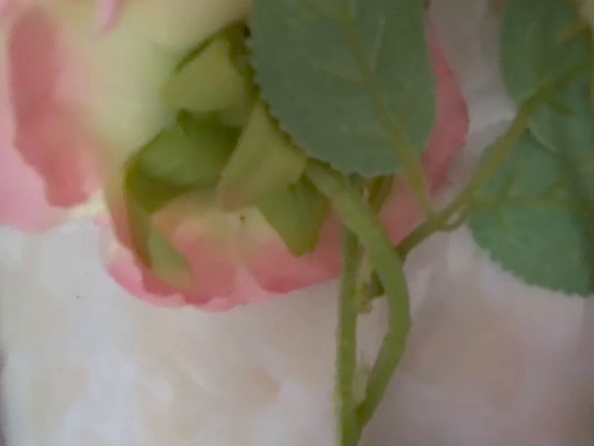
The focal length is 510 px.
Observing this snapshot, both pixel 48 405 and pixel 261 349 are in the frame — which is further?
pixel 48 405

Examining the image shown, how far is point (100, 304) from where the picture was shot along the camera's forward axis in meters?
0.137

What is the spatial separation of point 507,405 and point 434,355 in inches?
0.63

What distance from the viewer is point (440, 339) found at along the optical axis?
0.312 feet

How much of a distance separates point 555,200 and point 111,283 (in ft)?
0.344

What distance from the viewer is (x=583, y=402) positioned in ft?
0.271

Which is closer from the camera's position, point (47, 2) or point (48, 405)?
point (47, 2)

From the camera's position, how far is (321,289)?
0.107 meters

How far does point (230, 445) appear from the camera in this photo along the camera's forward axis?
12.1 centimetres

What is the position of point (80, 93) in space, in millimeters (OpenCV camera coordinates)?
(-25, -15, 69)

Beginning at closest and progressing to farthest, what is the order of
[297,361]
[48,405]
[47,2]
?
[47,2] < [297,361] < [48,405]

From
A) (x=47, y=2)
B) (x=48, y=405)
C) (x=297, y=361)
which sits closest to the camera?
(x=47, y=2)

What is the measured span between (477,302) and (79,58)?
0.072 metres

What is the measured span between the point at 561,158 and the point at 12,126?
0.076 meters

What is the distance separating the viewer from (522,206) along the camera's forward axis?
0.082 m

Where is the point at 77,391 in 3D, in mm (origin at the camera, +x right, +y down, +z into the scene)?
(-53, 39, 143)

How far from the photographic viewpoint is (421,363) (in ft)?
0.319

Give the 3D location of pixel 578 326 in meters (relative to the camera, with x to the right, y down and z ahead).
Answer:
(0.050, 0.017, 0.082)

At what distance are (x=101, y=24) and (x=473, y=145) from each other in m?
0.060

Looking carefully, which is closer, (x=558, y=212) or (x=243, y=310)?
(x=558, y=212)

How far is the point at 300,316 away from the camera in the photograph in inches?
4.33

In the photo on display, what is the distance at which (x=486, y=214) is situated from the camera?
0.283ft
